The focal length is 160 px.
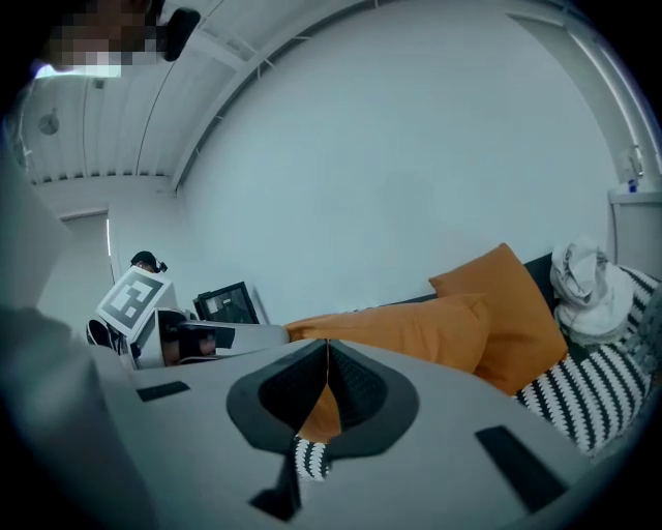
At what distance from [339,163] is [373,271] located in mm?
599

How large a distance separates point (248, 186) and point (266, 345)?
1253 millimetres

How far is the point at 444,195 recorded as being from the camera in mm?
572

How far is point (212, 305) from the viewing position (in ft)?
3.37

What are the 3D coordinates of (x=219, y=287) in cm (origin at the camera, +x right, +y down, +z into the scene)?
(-118.4, 27.5, 148.9)

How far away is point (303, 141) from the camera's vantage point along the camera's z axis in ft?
2.62

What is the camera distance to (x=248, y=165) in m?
1.02

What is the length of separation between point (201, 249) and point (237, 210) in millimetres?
921

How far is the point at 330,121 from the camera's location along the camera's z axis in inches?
27.95

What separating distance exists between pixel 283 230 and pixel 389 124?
0.84m

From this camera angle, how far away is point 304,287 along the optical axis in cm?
99.3

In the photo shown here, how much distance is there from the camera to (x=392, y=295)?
0.76m

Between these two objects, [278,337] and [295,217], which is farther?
[295,217]

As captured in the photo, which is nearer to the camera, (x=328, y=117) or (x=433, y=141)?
(x=433, y=141)

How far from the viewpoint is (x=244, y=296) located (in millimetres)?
1144

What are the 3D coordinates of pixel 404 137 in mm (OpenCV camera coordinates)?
(360, -592, 583)

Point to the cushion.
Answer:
[399, 330]

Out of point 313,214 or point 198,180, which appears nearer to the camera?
point 313,214
